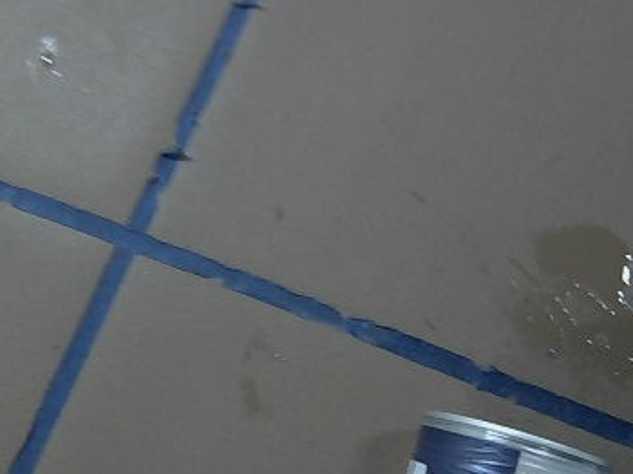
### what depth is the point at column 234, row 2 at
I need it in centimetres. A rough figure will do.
42 centimetres

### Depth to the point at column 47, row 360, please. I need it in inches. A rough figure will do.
15 inches

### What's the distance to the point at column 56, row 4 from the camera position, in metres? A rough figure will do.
0.42 metres

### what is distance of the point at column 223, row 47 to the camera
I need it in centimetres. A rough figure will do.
41 centimetres

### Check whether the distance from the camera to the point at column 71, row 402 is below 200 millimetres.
no

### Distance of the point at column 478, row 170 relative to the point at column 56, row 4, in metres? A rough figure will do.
0.22 metres

